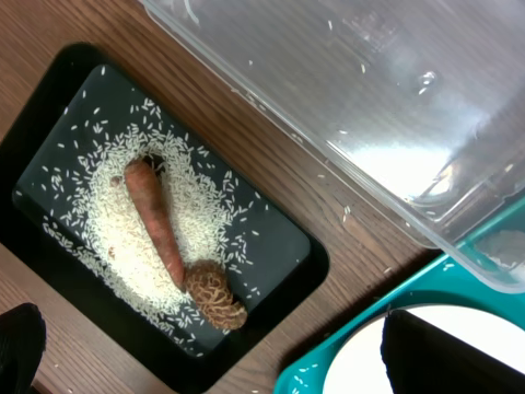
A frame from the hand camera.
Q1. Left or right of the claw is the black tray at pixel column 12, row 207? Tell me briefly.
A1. Confirmed: left.

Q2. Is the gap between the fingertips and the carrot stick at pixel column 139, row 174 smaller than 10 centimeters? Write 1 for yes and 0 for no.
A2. 0

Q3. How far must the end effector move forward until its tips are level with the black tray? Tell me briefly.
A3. 23.5 centimeters in the pointing direction.

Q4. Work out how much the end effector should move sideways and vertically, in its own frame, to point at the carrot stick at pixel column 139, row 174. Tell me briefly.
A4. Shift 6.2 centimeters to the left and 4.0 centimeters down.

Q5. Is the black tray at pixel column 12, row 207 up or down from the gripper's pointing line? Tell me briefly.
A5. It's down in the gripper's frame.

